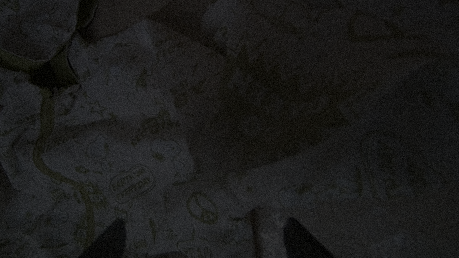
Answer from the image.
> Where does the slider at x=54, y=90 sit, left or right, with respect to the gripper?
Left
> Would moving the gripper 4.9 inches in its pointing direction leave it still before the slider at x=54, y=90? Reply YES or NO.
YES
